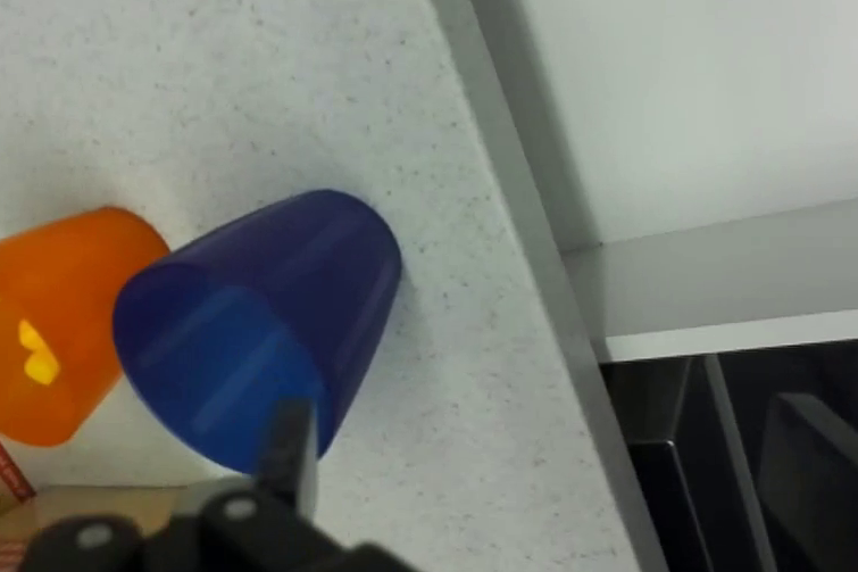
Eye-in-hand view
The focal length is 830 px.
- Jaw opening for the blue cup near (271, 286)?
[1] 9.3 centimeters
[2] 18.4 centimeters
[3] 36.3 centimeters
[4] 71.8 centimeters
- 1
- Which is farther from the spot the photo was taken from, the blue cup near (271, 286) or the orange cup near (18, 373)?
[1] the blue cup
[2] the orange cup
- 2
